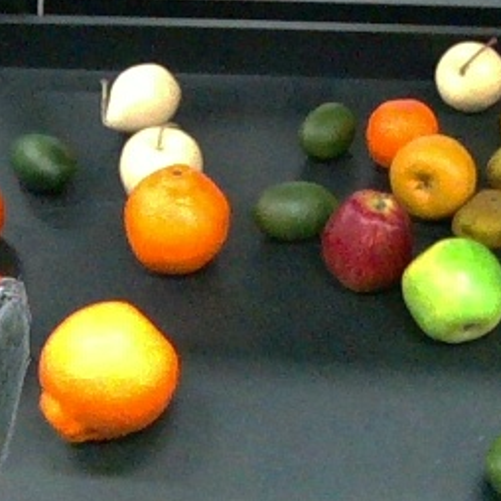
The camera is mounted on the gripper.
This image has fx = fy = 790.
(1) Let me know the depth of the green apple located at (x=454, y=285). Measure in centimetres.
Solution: The range from the camera to the green apple located at (x=454, y=285) is 62.3 centimetres.
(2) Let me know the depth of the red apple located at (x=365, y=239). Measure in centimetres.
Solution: The range from the camera to the red apple located at (x=365, y=239) is 67.6 centimetres.
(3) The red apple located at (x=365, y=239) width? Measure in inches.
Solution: Side to side, the width of the red apple located at (x=365, y=239) is about 3.1 inches.
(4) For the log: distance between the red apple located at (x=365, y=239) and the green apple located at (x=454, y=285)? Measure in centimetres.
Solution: Measured point to point, the red apple located at (x=365, y=239) and the green apple located at (x=454, y=285) are 8.8 centimetres apart.
